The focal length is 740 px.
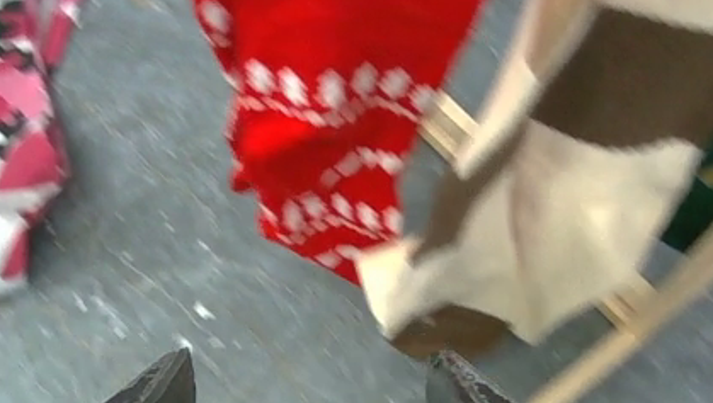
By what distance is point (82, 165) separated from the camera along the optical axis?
0.499 m

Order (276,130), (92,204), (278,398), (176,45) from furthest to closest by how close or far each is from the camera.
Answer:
(176,45) → (92,204) → (278,398) → (276,130)

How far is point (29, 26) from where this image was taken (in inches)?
21.05

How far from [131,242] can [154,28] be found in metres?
0.188

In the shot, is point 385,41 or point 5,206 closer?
point 385,41

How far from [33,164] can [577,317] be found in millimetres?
342

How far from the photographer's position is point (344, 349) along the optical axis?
1.433 ft

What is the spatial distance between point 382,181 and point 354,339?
0.165m

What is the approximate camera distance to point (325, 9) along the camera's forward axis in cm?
23.3

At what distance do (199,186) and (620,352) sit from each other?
284 millimetres

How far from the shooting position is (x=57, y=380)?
1.366 ft

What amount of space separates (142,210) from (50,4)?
196mm

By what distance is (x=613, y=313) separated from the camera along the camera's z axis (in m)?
0.441

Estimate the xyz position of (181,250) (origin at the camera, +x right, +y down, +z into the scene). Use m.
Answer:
(-0.113, 0.032, 0.467)

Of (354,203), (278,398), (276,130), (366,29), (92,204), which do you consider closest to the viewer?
(366,29)

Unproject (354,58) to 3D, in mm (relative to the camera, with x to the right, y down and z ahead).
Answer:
(-1, -46, 246)

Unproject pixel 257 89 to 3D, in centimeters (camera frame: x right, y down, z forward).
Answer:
(-3.6, -3.9, 26.6)

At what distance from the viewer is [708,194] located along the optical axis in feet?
1.108

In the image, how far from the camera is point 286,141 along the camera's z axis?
276 mm

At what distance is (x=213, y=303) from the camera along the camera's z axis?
44.9 centimetres

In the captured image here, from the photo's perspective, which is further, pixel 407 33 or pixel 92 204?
pixel 92 204

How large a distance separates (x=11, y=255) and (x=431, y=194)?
267mm

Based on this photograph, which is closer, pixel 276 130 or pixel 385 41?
pixel 385 41
